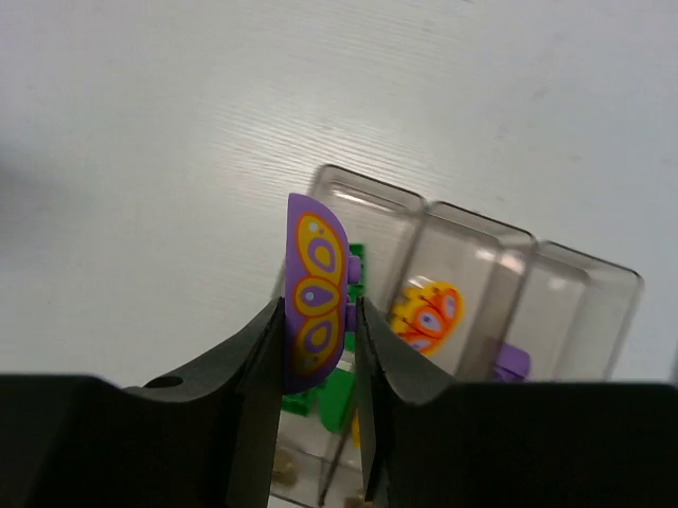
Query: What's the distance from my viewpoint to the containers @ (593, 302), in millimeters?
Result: I'd estimate 338 millimeters.
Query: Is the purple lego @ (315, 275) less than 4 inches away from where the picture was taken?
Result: no
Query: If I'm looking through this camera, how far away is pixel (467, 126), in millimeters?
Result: 337 millimeters, roughly.
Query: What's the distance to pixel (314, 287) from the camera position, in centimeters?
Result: Somewhere near 12.8 centimeters.
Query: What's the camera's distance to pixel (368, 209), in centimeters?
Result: Close to 33.9 centimeters.
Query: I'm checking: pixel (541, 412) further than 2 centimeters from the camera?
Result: yes
